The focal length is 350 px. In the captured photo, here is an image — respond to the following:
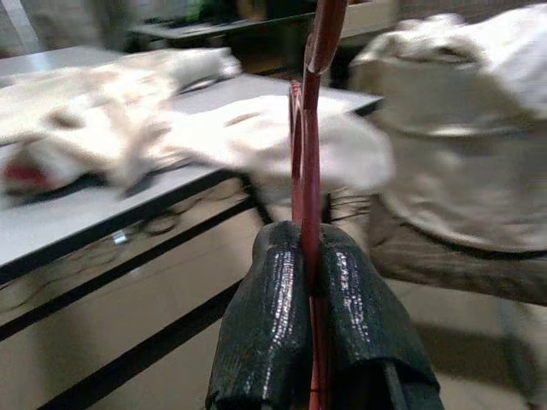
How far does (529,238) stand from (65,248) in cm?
68.9

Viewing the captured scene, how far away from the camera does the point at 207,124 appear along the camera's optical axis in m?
0.38

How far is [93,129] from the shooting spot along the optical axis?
0.34 meters

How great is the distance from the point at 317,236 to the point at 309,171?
15 mm

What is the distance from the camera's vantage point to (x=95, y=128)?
340 mm

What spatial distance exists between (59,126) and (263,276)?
14.47 inches

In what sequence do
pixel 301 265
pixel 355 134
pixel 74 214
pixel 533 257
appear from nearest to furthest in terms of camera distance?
pixel 301 265 → pixel 74 214 → pixel 355 134 → pixel 533 257

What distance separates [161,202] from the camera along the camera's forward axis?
309mm

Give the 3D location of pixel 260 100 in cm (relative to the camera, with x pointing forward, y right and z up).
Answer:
(39.9, -2.1, 11.9)

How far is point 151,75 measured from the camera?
1.844 feet

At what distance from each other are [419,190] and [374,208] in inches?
4.14

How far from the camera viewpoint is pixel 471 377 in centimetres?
82.5

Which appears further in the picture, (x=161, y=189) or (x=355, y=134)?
(x=355, y=134)

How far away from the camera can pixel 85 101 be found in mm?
385

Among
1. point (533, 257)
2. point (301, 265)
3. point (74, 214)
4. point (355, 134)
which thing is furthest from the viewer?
point (533, 257)

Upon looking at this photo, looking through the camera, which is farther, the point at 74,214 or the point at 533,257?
the point at 533,257

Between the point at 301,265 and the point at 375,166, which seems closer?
the point at 301,265

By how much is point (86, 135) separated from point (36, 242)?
0.11 metres

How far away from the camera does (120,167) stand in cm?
31.4

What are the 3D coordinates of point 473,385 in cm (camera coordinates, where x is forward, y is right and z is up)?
(81.2, 45.5, -42.7)

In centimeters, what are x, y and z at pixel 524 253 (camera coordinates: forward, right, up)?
(60.6, 42.9, -8.6)

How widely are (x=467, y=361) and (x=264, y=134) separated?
0.83 metres

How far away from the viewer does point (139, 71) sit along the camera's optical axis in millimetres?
575
